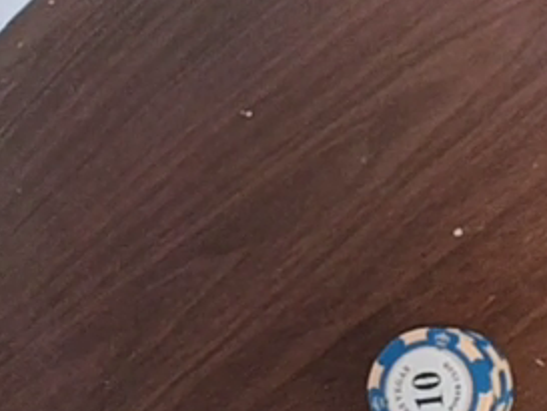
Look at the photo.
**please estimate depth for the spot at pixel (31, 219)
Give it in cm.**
34.5 centimeters

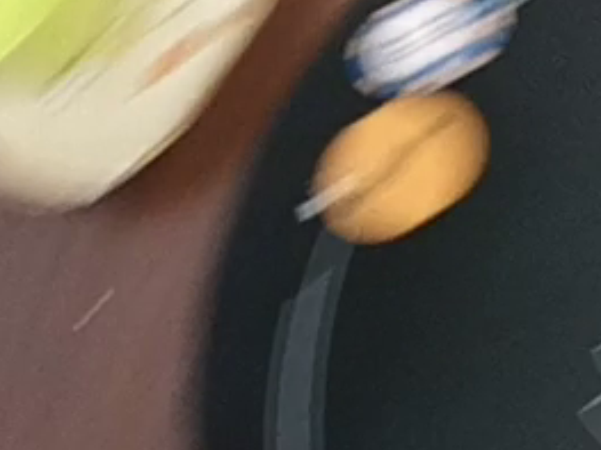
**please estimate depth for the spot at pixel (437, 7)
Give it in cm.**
28.7 centimeters

